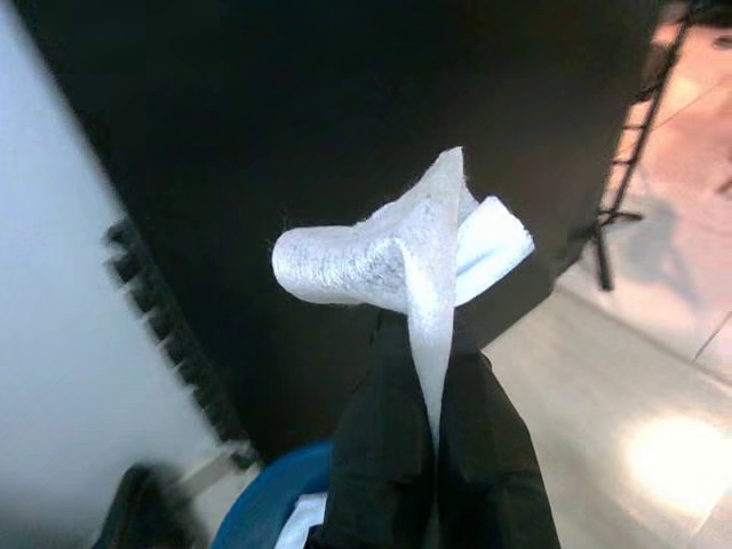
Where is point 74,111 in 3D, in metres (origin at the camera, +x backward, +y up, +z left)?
(-0.329, 0.113, 0.207)

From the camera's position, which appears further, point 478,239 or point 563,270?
point 563,270

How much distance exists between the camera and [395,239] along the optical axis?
2.90 inches

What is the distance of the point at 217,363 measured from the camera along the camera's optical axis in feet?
1.76

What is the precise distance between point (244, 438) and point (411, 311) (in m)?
0.66

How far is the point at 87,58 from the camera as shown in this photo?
0.31 meters

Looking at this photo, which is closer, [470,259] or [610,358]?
[470,259]

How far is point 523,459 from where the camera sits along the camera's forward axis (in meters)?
0.06

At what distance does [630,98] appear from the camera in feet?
2.94

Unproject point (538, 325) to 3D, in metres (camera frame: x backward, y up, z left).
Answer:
(-1.064, -0.123, -0.388)

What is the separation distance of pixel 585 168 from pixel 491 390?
95.7cm

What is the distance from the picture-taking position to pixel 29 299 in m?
0.49

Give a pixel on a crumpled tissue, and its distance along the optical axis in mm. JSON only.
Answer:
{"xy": [395, 257], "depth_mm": 74}

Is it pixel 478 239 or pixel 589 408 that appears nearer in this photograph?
pixel 478 239

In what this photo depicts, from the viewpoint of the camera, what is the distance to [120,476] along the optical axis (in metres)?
0.71

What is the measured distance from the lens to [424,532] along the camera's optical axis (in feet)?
0.22

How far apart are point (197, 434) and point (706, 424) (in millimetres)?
927

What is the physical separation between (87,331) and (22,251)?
12.4 cm
